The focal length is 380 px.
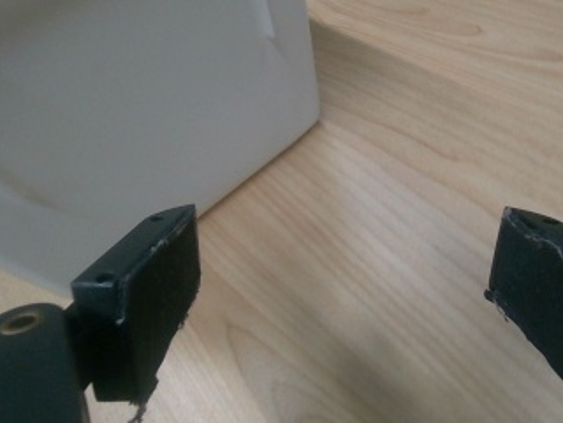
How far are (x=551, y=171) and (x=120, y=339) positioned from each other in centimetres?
18.1

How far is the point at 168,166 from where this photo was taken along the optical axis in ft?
0.51

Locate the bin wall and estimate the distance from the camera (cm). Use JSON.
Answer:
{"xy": [109, 106], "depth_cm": 12.4}

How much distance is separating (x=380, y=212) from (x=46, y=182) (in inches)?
5.04

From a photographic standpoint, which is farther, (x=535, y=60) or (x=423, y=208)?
(x=535, y=60)

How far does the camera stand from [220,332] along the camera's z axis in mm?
157

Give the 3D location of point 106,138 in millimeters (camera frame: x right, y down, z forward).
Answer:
(-58, -24, 130)

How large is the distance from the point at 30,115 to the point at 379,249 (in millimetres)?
130

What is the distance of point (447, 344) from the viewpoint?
135 millimetres

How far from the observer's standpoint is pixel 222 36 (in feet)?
0.45

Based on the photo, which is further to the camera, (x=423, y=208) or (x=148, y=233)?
(x=423, y=208)

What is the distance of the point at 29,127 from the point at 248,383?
111 millimetres

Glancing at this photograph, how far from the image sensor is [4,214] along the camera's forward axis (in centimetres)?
12.3

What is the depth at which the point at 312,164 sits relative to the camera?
0.20 meters

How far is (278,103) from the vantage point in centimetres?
17.4

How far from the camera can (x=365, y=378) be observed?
0.14 meters

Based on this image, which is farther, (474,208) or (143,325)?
(474,208)

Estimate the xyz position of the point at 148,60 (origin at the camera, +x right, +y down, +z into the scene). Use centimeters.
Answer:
(-4.2, -4.8, 12.4)
